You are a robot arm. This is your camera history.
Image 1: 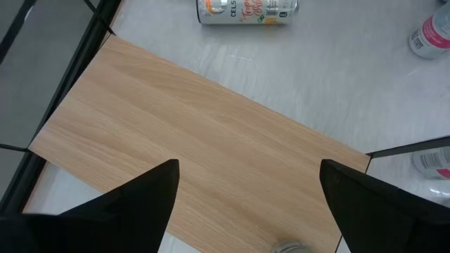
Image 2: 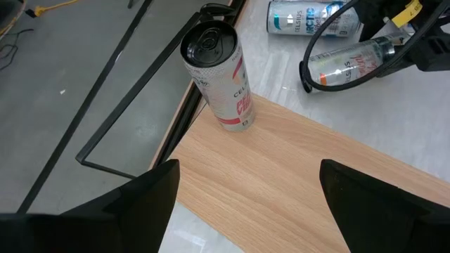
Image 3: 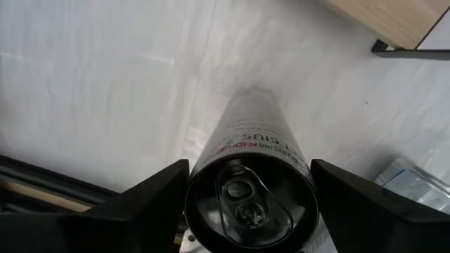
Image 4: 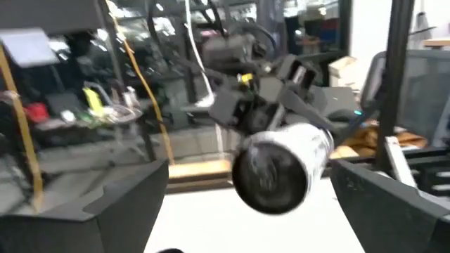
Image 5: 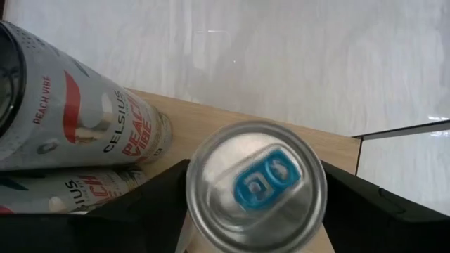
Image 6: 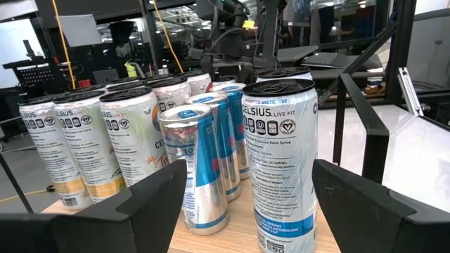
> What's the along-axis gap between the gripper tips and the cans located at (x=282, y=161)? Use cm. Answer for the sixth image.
5.2 centimetres
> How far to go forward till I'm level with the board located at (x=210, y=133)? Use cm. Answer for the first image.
18.0 centimetres
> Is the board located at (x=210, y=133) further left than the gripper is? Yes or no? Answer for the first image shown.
Yes
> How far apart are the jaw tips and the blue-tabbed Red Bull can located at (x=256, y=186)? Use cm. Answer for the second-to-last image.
3.1 centimetres
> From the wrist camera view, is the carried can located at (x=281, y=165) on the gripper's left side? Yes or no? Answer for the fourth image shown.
No
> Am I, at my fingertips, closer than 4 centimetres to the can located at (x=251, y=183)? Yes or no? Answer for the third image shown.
Yes
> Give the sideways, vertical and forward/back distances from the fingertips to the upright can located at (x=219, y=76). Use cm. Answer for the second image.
Left by 1.8 centimetres, then up by 2.9 centimetres, then forward by 11.6 centimetres
